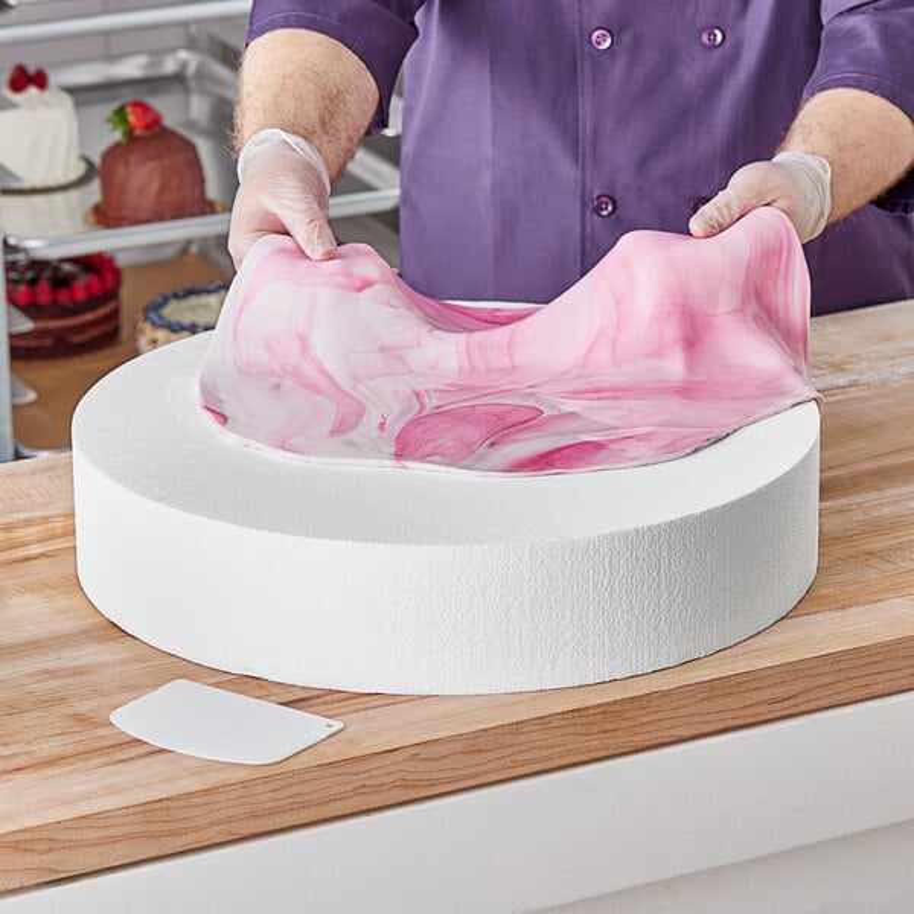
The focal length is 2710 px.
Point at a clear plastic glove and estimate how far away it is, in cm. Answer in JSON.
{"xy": [773, 189], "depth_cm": 204.0}
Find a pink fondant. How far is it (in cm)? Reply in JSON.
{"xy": [515, 364], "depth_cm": 192.9}
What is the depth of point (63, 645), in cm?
179.6
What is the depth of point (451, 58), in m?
2.366
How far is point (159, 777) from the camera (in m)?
1.653
